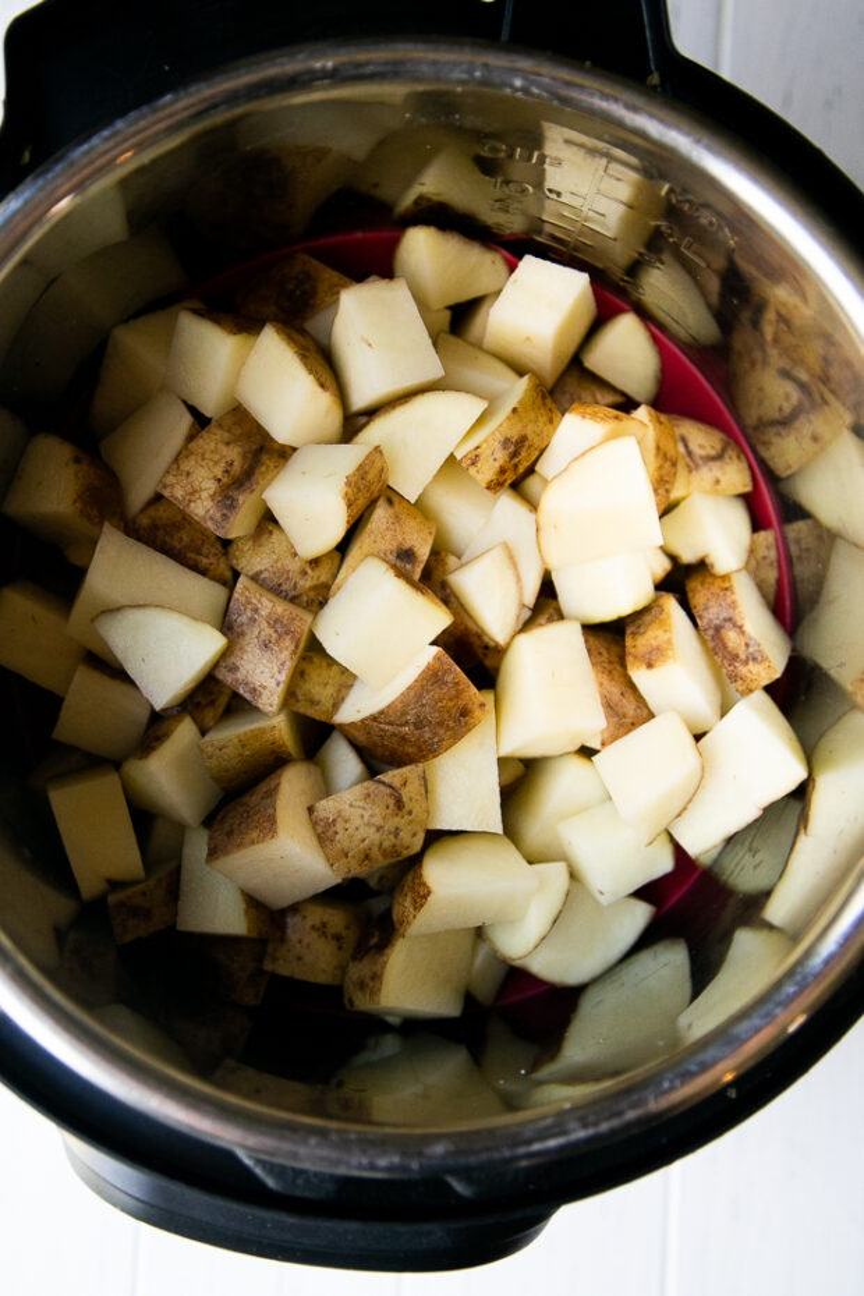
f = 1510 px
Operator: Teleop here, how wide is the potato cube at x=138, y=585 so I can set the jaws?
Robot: Approx. 0.032 meters
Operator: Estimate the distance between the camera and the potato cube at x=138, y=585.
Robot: Approx. 0.390 meters
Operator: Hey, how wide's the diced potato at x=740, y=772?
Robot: Approx. 0.025 meters
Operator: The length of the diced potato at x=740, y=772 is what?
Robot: Approx. 0.044 meters
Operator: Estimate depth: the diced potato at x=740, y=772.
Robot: Approx. 0.395 meters
